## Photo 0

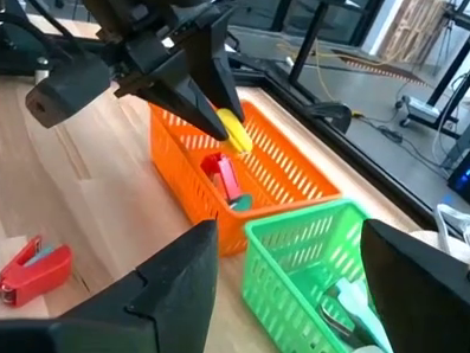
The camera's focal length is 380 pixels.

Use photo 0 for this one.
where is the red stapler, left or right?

Left.

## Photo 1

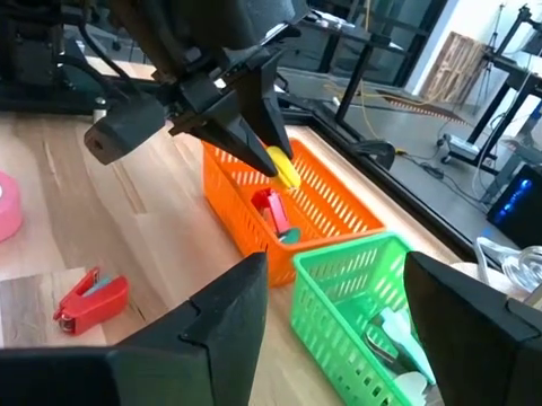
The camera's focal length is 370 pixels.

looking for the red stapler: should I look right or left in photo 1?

Left.

